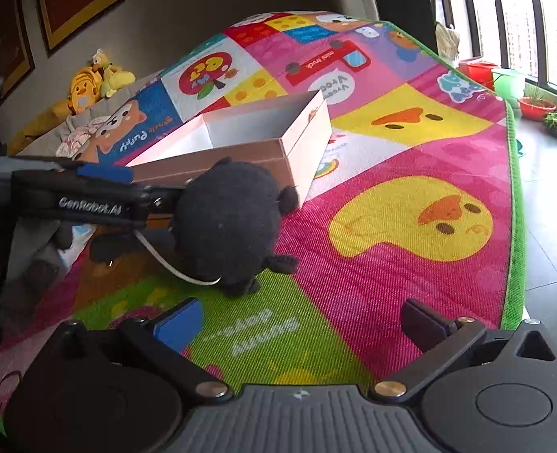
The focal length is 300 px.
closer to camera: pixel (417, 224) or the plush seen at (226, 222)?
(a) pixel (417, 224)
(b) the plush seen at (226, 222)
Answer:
b
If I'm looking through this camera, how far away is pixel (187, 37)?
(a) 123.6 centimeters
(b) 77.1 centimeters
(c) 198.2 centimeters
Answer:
a
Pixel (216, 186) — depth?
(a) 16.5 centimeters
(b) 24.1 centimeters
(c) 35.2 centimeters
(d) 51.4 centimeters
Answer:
a
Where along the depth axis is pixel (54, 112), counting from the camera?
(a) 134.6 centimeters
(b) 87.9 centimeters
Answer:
a
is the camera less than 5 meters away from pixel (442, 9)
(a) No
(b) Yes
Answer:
b
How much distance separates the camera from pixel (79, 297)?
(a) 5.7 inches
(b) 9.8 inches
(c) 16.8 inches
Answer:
b
